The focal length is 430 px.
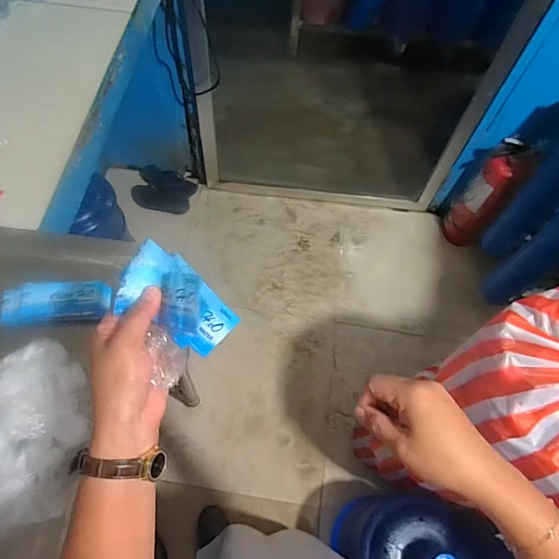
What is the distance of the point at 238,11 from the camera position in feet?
5.87

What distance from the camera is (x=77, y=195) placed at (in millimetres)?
743

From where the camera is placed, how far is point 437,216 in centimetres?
174.7

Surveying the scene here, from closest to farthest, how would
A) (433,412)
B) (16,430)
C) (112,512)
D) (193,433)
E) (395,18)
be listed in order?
(112,512) < (433,412) < (16,430) < (193,433) < (395,18)

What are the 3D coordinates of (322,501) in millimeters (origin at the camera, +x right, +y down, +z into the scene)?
(128, 672, 1273)

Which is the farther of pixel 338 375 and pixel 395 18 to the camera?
pixel 395 18

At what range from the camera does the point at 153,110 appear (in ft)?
5.20

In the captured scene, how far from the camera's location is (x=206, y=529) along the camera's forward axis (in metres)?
1.18

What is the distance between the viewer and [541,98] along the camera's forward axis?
4.187 ft

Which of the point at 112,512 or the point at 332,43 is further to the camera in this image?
the point at 332,43

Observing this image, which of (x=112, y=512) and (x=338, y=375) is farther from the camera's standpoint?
(x=338, y=375)

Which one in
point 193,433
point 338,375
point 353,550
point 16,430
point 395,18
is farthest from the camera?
point 395,18

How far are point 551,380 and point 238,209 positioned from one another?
4.377 feet

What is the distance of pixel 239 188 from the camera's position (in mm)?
1768

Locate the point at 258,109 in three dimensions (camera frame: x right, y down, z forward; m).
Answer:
(-0.105, -0.789, 2.029)

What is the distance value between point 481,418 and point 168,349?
1.648 feet

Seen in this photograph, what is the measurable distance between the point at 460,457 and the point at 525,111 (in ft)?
4.25

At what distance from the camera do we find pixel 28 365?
1.557ft

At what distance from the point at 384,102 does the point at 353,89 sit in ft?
0.69

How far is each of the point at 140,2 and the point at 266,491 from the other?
1.31 meters

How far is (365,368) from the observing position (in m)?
1.48

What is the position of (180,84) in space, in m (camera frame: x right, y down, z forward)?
(-0.332, -0.643, 1.435)

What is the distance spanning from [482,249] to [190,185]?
3.806 feet
